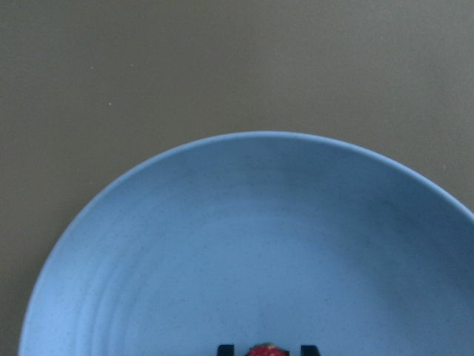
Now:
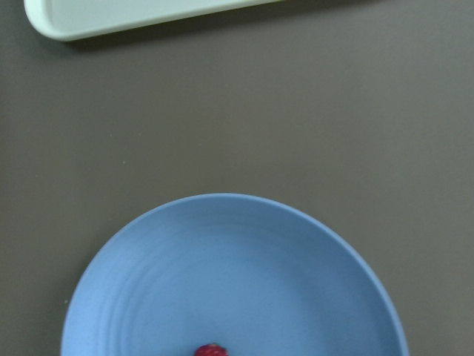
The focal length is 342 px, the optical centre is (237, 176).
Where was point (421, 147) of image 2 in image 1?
out of view
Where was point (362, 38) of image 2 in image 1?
out of view
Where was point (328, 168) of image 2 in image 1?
[413, 102]
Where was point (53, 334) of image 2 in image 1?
[19, 342]
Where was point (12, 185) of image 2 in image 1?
out of view
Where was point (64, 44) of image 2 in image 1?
out of view
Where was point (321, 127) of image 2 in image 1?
[402, 44]
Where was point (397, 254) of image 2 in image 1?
out of view
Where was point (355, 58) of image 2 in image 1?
out of view
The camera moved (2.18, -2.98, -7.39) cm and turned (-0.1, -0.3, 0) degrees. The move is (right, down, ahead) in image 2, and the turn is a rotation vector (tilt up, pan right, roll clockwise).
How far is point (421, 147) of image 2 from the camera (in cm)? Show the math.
Match in image 1: out of view, so can't triangulate
Depth ≈ 22.5 cm
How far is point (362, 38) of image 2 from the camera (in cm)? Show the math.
Match in image 1: out of view, so can't triangulate
Depth ≈ 23.3 cm
